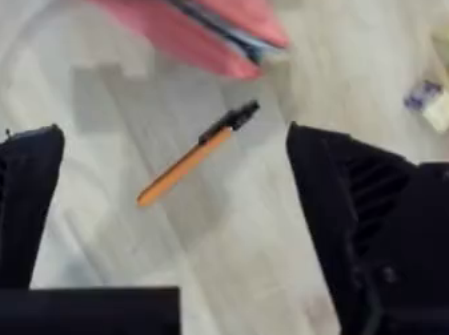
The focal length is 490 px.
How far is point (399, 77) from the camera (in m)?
0.451
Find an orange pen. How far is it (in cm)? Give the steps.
Pixel: (193, 154)
Edges: (138, 204), (255, 101)
Size in the image = √((255 - 138)² + (204 - 101)²) = 156 px
Actual size ≈ 14.5 cm
Distance from the camera = focal length · actual size / size in the image = 490 · 14.5 / 156 = 45.5 cm
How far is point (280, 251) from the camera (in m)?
0.493
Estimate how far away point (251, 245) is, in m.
0.487
